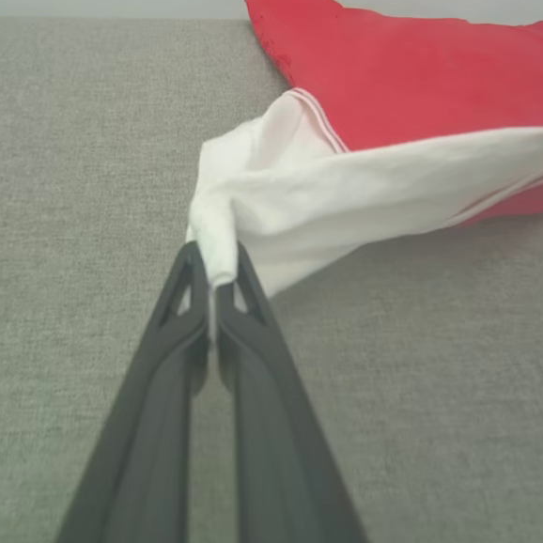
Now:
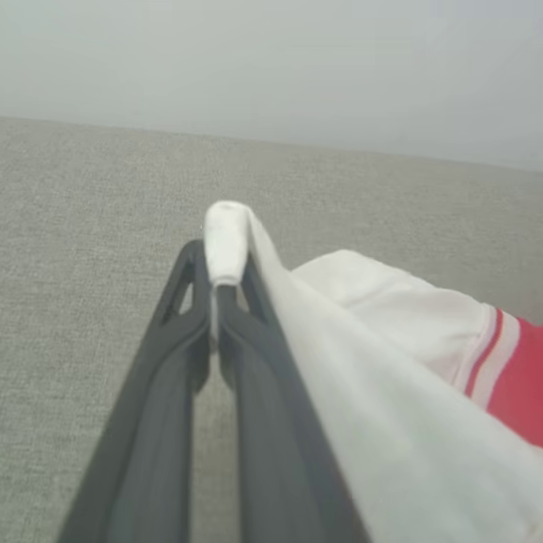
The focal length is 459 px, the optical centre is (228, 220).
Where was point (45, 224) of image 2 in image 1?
[41, 139]
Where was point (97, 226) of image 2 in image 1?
[101, 137]
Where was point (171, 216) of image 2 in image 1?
[182, 118]
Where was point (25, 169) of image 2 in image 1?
[5, 77]
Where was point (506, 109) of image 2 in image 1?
out of view
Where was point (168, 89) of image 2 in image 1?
out of view
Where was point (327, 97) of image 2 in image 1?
out of view
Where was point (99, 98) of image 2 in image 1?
out of view
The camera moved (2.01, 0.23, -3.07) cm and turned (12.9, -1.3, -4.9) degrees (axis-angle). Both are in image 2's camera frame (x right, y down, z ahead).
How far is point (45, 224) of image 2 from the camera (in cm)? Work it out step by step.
In image 1: (41, 139)
Lens distortion: small
Without the rotation = (41, 139) rotated by (-12.9, 1.3, 4.9) degrees = (59, 229)
Parallax in x = 59 - 45 = 14 px
Pixels from centre = 59 - 228 = -169 px
Depth = (focal length * move right - pixels from centre * move ahead) / parallax = (459 * 2.01 - (-169) * (-3.07)) / 14 = (922.59 - 518.83) / 14 = 403.76 / 14 = 28.8 cm
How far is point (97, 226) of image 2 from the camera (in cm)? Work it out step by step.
In image 1: (101, 137)
Lens distortion: small
Without the rotation = (101, 137) rotated by (-12.9, 1.3, 4.9) degrees = (117, 231)
Parallax in x = 117 - 97 = 20 px
Pixels from centre = 117 - 228 = -111 px
Depth = (focal length * move right - pixels from centre * move ahead) / parallax = (459 * 2.01 - (-111) * (-3.07)) / 20 = (922.59 - 340.77) / 20 = 581.82 / 20 = 29.1 cm
